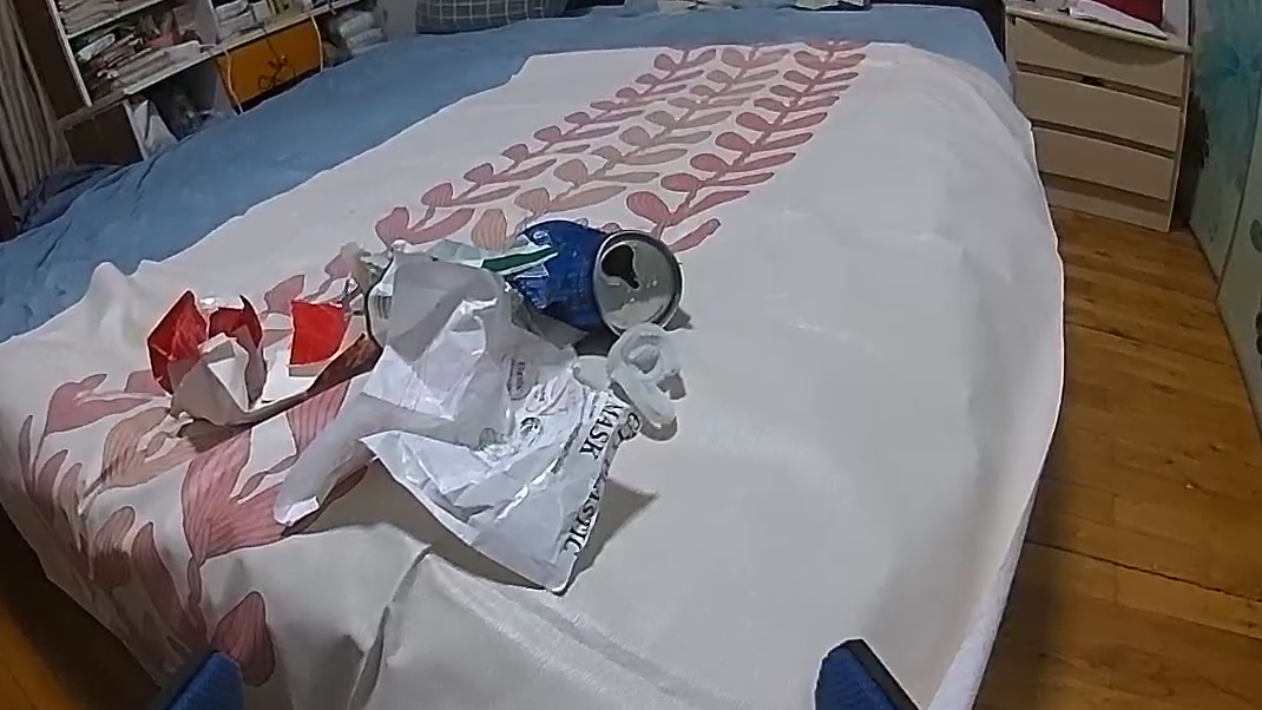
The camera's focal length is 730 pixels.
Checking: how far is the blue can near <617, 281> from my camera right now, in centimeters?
35.6 centimeters.

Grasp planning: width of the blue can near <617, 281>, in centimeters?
5.2 centimeters.

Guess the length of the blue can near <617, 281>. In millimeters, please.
84 millimeters.

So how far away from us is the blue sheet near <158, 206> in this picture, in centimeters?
106.2 centimeters.

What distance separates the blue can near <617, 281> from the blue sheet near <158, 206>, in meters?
1.028 meters.

